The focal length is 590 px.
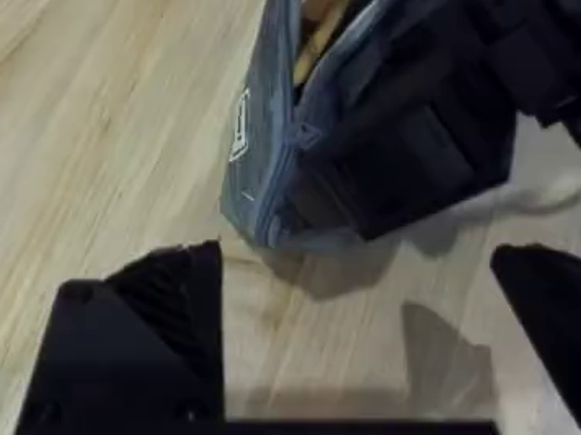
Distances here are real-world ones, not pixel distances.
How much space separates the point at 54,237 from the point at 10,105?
98 millimetres

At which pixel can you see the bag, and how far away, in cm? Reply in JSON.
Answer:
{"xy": [274, 113], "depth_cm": 29.0}

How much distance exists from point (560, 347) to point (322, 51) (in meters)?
0.237

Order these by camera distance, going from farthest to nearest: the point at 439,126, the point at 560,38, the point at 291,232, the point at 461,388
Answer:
the point at 461,388, the point at 291,232, the point at 439,126, the point at 560,38

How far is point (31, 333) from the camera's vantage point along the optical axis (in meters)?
0.322

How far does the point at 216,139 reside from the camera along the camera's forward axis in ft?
1.204

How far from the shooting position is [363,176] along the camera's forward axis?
9.06 inches

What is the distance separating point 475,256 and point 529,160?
0.071m

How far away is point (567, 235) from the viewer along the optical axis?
14.06 inches

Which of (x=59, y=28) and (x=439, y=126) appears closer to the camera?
(x=439, y=126)

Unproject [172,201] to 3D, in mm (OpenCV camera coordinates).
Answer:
(-71, -10, 352)

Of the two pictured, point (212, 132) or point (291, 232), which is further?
point (212, 132)

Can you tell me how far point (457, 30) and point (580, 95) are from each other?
42 mm

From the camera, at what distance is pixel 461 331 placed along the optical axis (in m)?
0.336

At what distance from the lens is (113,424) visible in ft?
0.426

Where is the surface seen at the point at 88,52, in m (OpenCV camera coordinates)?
(-0.134, -0.110, 0.383)

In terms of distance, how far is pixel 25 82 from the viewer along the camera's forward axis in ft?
1.227

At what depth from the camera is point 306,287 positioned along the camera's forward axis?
0.339m
